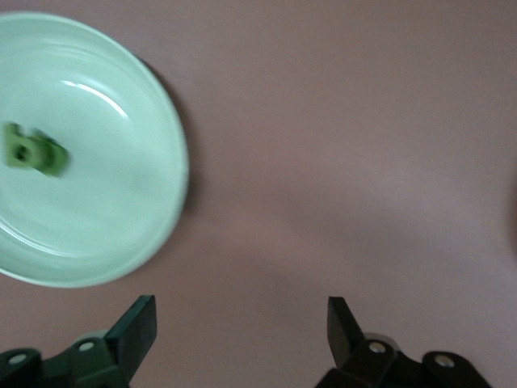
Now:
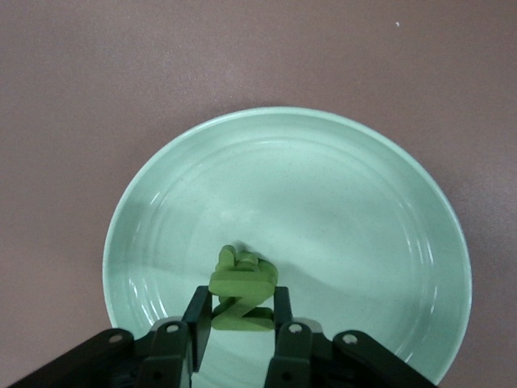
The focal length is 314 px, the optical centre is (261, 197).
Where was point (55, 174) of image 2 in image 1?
out of view
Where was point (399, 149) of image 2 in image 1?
[125, 51]
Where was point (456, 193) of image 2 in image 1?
[195, 96]
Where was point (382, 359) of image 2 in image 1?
on the gripper
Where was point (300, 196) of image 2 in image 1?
[79, 93]
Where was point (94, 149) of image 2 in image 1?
out of view
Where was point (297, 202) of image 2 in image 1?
[78, 98]
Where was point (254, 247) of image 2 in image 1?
[46, 133]
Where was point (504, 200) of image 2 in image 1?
[227, 102]
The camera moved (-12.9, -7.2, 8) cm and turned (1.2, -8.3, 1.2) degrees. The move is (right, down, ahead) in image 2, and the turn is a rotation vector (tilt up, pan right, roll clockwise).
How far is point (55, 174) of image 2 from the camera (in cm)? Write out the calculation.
Same point in image 1: out of view, so can't triangulate
Estimated depth: about 19.9 cm
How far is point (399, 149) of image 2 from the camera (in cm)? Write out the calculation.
Same point in image 1: (125, 51)
Lens distortion: small
With the camera's turn undone = (125, 51) rotated by (-1.2, 8.3, -1.2) degrees = (174, 68)
Shift in x = 174 - 399 = -225 px
Pixels from centre = 174 - 261 = -87 px
Depth = (focal length * move right - pixels from centre * move ahead) / shift = (314 * (-12.9) - (-87) * 8) / (-225) = (-4050.6 - (-696)) / (-225) = -3354.6 / (-225) = 14.9 cm
